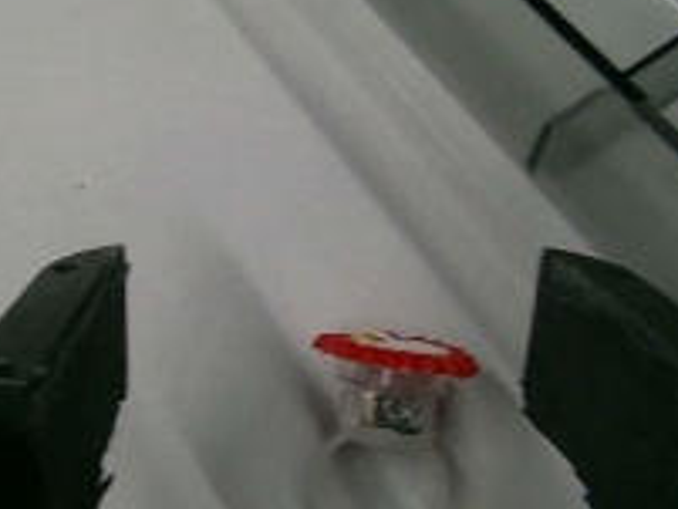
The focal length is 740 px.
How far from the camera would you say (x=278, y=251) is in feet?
0.426

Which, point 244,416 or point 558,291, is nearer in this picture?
point 558,291

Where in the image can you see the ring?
(386, 423)

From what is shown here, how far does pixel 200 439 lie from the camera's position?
119 millimetres

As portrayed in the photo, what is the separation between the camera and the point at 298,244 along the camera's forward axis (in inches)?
5.12

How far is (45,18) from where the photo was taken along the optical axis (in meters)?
0.150

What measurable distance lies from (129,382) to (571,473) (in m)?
0.072

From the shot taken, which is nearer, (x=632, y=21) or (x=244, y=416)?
(x=244, y=416)

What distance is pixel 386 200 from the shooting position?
0.434 feet

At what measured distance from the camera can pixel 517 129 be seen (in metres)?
0.134

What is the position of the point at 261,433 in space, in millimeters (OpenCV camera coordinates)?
(-13, 29, 119)

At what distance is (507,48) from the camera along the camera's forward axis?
0.455 feet

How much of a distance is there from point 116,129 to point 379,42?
5.4cm

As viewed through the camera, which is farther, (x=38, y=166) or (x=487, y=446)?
(x=38, y=166)

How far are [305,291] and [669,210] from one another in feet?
0.204

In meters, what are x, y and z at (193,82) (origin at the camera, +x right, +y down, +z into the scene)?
(-0.029, -0.034, 0.143)

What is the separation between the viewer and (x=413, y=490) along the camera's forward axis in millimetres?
115

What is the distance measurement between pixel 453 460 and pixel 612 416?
0.041m
